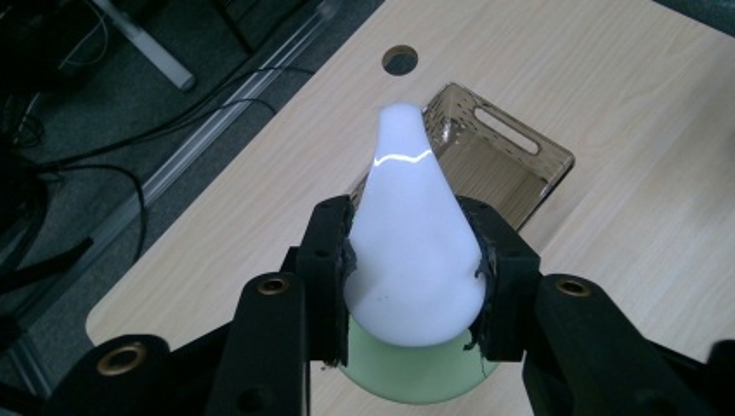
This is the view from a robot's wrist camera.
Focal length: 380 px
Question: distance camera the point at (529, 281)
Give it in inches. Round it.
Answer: 3

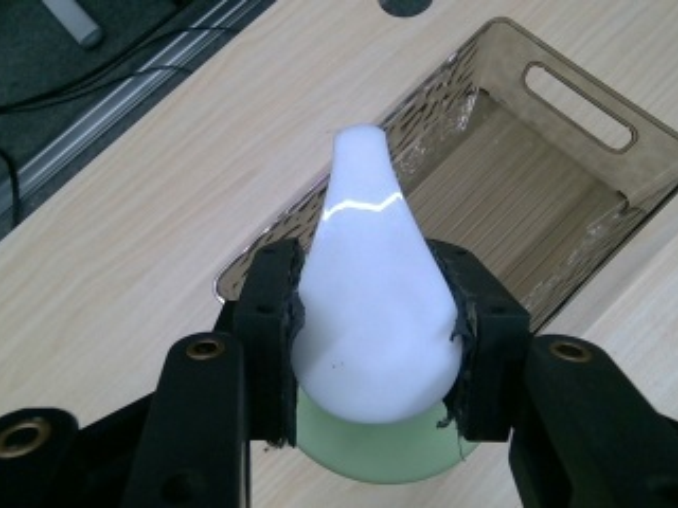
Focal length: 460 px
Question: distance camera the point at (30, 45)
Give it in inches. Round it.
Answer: 50

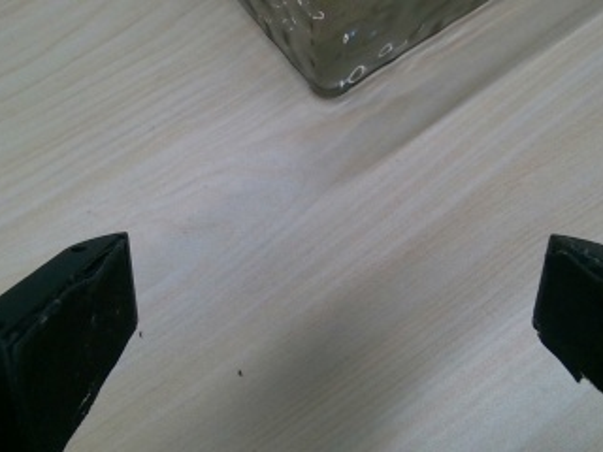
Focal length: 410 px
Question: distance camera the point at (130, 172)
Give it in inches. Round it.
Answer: 7

